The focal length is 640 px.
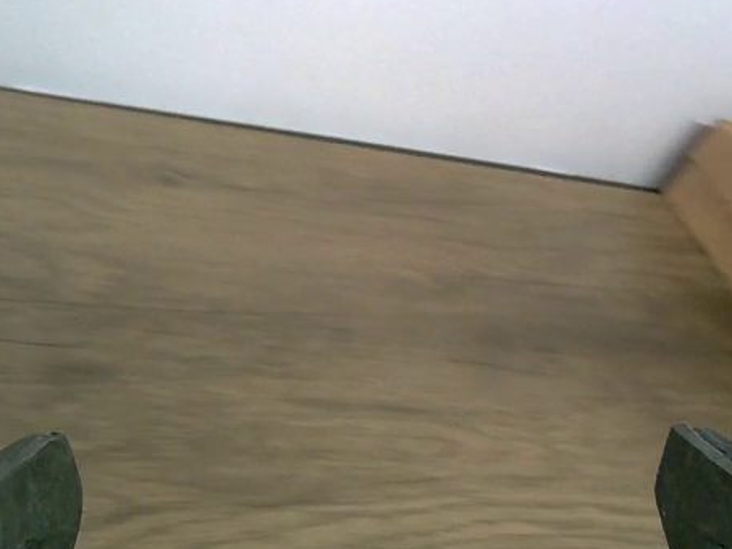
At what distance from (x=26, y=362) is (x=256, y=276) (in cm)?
15.9

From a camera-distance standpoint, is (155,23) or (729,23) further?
(729,23)

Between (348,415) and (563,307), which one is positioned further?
(563,307)

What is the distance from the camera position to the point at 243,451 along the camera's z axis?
0.364m

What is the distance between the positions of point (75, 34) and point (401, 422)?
1.388 feet

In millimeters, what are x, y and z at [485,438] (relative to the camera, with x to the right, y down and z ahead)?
(78, 107, 422)

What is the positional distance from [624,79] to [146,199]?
1.660 ft

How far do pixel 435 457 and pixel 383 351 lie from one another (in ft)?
0.274

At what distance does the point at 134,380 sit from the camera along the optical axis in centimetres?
37.4

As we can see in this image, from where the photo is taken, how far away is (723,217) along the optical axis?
668 mm

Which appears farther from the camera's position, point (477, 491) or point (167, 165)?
point (167, 165)

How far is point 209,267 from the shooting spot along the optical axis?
0.454 metres

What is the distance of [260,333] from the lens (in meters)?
0.427

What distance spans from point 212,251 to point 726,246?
52.7 cm

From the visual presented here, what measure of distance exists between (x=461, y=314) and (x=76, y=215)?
0.295 metres

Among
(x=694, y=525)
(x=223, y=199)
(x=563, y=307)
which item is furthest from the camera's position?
(x=563, y=307)

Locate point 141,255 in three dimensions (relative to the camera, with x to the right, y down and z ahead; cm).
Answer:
(-15.7, -1.3, 44.2)

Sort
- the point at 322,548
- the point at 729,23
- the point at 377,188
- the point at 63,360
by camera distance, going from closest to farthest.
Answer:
the point at 322,548
the point at 63,360
the point at 377,188
the point at 729,23

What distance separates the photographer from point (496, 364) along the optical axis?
1.552 ft

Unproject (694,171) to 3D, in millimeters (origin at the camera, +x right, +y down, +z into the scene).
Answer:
(374, -117, 713)

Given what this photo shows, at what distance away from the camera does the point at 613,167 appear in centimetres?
75.6

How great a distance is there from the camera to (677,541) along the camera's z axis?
0.302 ft

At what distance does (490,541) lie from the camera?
37.2 centimetres
